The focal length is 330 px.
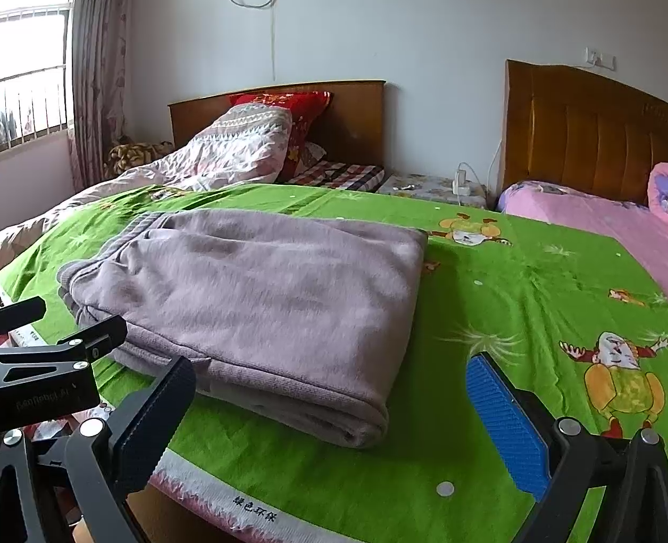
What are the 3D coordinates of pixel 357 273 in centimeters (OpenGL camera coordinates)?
(1.9, -0.2, -25.9)

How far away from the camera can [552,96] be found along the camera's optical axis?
1084 mm

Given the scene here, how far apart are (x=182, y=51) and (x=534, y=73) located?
213.7 centimetres

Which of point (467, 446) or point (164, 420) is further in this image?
point (467, 446)

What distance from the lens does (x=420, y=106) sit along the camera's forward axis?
4.793 feet

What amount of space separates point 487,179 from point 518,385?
1.56m

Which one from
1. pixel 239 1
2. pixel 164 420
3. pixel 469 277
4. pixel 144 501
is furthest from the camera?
pixel 239 1

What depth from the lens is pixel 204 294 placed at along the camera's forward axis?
8.65 inches

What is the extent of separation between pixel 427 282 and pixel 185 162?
1.52 meters

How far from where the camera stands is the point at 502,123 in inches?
52.92

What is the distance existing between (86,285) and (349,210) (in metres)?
0.41

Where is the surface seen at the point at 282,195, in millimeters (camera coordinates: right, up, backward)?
(-99, 147, -619)

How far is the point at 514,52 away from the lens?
1.15 m

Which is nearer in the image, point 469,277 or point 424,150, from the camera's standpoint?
point 469,277

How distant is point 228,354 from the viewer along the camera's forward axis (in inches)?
6.63

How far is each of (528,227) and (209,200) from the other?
1.918 ft

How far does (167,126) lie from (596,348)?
2.57m

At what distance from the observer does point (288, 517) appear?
0.13m

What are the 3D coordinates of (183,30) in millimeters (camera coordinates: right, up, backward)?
(-1026, 1633, -1610)

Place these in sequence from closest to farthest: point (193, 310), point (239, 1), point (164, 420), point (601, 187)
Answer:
point (164, 420)
point (193, 310)
point (601, 187)
point (239, 1)

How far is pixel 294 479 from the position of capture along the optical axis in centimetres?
15.0

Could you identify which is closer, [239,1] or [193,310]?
[193,310]

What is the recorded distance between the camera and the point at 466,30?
118.5 centimetres
